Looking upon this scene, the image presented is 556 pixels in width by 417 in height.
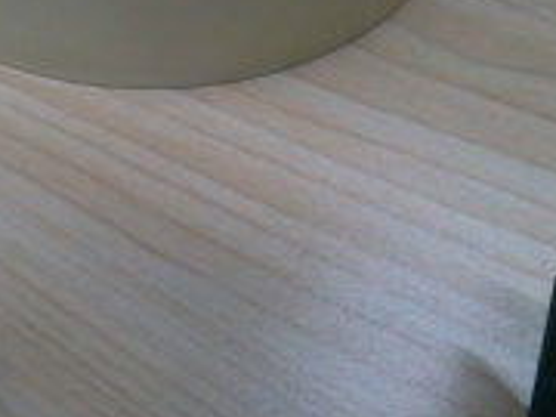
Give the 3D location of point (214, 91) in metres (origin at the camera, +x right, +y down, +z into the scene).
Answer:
(-0.012, -0.022, 0.126)

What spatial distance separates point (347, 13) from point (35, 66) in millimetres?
57

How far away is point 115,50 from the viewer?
115 millimetres

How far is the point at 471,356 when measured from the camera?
0.11 metres

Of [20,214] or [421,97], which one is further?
[421,97]

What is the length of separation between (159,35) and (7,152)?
3.3 cm

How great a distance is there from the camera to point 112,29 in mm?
110

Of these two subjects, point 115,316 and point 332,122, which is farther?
point 332,122

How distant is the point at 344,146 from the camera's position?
0.12 metres

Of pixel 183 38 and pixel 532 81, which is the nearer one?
pixel 183 38

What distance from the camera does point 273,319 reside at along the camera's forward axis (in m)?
0.10

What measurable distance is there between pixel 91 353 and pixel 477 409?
57 mm

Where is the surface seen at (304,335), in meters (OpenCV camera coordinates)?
(0.004, 0.019, 0.104)

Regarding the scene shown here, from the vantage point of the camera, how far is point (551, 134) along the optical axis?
0.13m

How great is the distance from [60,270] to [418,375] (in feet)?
0.19

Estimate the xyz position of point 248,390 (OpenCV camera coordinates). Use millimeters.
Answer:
(-4, 27, 98)

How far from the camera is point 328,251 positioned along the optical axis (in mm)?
113

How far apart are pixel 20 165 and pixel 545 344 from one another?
8.4 cm

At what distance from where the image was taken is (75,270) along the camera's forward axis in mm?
103

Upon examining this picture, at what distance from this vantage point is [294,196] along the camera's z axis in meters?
0.12

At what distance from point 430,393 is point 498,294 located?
0.069 ft
